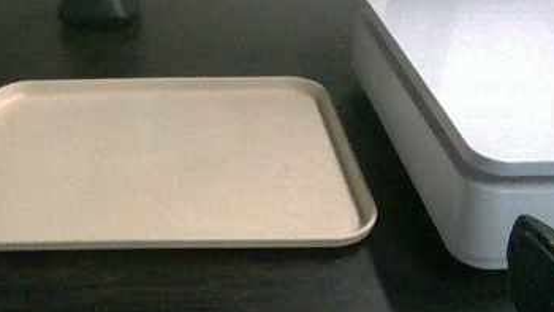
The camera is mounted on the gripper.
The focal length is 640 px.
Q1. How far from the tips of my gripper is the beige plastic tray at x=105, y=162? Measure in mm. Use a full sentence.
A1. The distance separating the beige plastic tray at x=105, y=162 from the fingertips is 404 mm.

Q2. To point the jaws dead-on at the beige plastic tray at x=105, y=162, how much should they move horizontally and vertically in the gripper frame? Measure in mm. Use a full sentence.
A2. Aligning the claw with the beige plastic tray at x=105, y=162 in gripper coordinates takes 70 mm left and 216 mm down.

